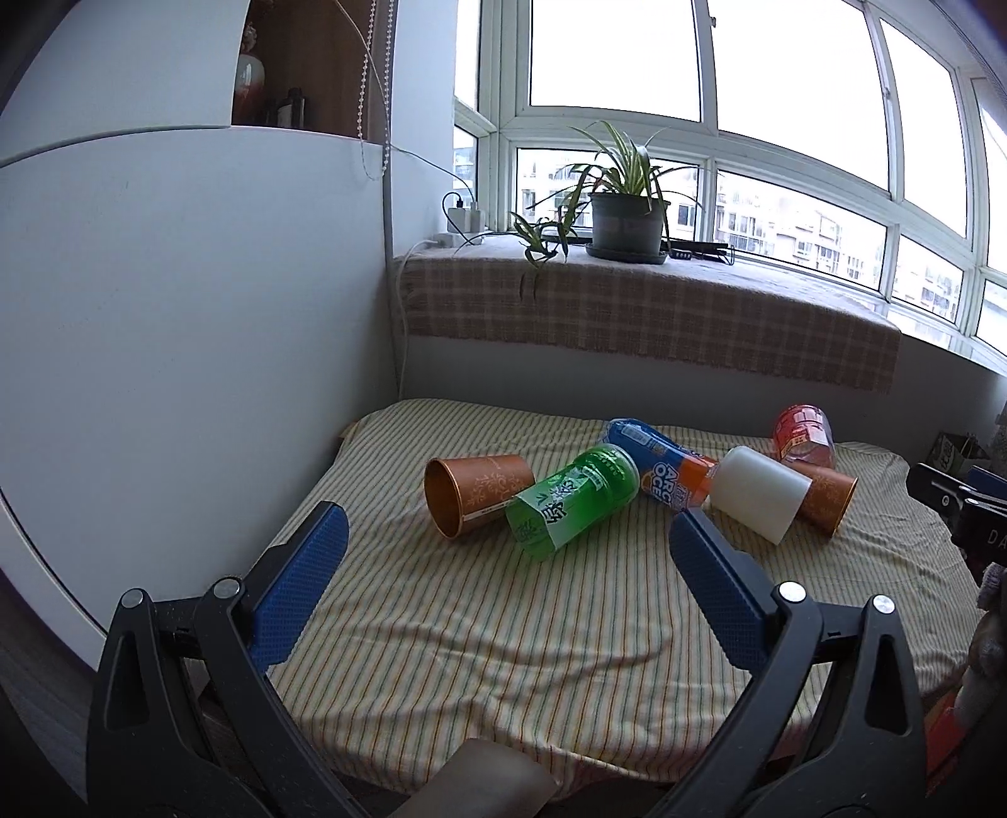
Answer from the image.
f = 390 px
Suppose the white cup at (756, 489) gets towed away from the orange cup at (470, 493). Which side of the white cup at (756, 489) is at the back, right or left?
left

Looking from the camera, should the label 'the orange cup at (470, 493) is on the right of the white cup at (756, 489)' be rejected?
yes

